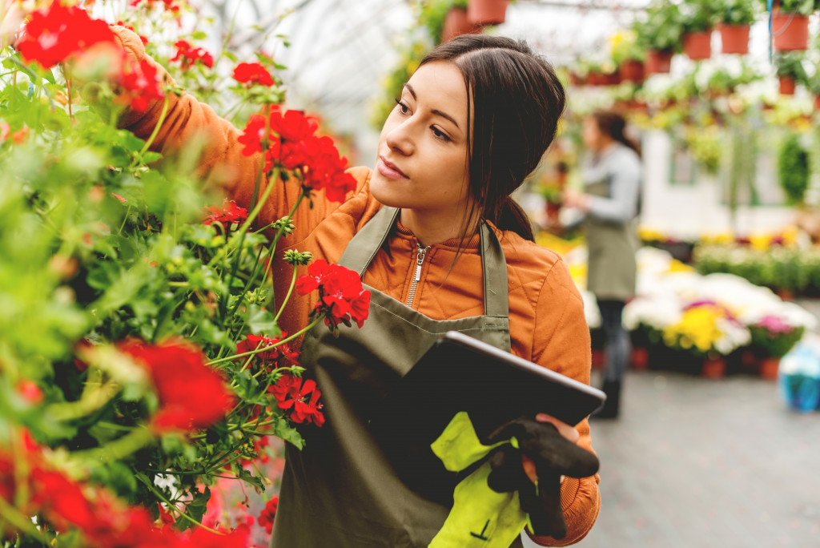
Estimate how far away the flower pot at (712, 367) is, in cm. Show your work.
Edges: (702, 368), (725, 368)
Actual size ≈ 21.0 cm
Size in pixels = 725 - 702 = 23 px
Focal length ≈ 690 px
Distance from the camera = focal length · actual size / size in pixels = 690 · 21.0 / 23 = 630.0 cm
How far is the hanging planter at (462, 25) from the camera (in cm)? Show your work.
Edges: (443, 28), (482, 28)
Actual size ≈ 26.4 cm
Size in pixels = 482 - 443 = 39 px
Distance from the camera = focal length · actual size / size in pixels = 690 · 26.4 / 39 = 467.1 cm
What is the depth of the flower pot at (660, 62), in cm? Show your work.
Edges: (644, 62), (670, 62)
Actual size ≈ 20.3 cm
Size in pixels = 670 - 644 = 26 px
Distance from the camera = focal length · actual size / size in pixels = 690 · 20.3 / 26 = 538.7 cm
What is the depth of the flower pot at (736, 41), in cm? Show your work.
Edges: (718, 28), (750, 28)
Actual size ≈ 20.1 cm
Size in pixels = 750 - 718 = 32 px
Distance from the camera = focal length · actual size / size in pixels = 690 · 20.1 / 32 = 433.4 cm
